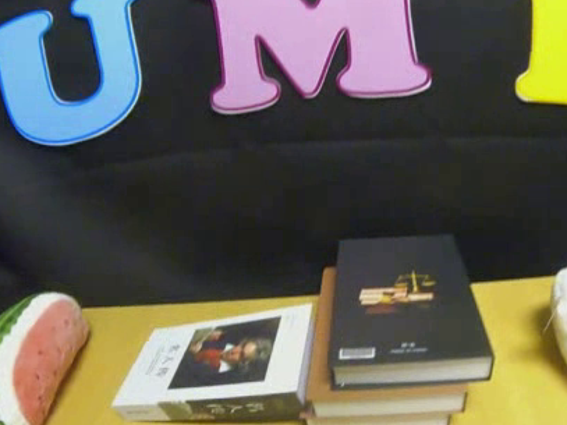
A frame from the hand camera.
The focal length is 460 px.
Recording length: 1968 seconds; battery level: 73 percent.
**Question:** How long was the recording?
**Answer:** 1968 seconds

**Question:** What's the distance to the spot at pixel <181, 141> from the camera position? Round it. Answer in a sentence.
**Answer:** The spot at pixel <181, 141> lies at roughly 77 centimeters from the camera.

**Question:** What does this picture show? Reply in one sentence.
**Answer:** Several books and a watermelon-slice plush sit on a yellow surface in front of a black backdrop with large colourful letters.

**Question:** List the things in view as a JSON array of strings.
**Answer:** ["watermelon-slice plush", "white book with a portrait", "stack of books with a black one on top", "colourful letters", "black backdrop", "yellow surface", "partly visible white object"]

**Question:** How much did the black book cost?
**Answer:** Can't tell from the photo.

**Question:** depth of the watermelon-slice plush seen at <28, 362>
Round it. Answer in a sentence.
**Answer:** The photo places the watermelon-slice plush seen at <28, 362> at a depth of 55 centimeters.

